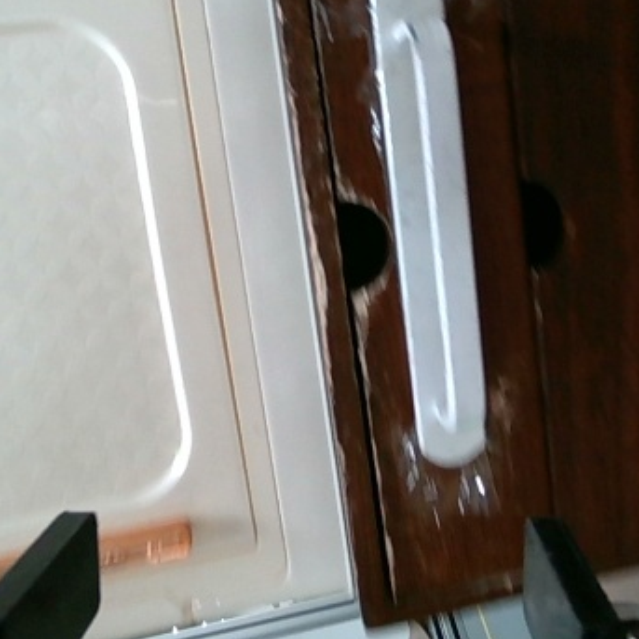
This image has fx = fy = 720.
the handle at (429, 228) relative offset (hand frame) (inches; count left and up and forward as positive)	(-1.6, 1.6, 5.6)
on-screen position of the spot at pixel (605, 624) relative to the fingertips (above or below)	below
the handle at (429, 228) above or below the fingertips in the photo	above
